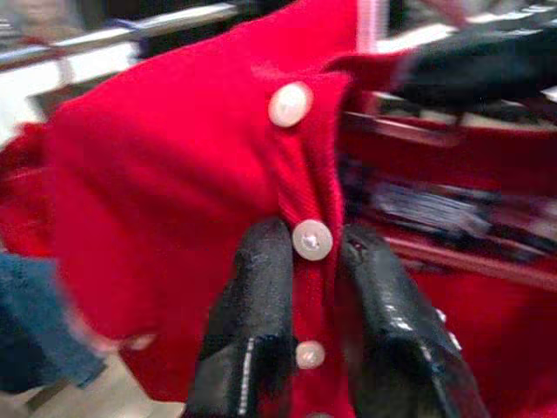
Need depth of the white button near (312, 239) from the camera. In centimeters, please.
8.1 cm.
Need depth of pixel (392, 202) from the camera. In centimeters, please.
16.4 cm.
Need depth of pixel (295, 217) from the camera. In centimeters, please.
8.7 cm.
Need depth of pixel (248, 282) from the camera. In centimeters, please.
6.8 cm.
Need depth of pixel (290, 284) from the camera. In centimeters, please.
6.9 cm.
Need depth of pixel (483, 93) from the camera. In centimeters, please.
11.6 cm.
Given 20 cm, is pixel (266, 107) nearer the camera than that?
Yes.
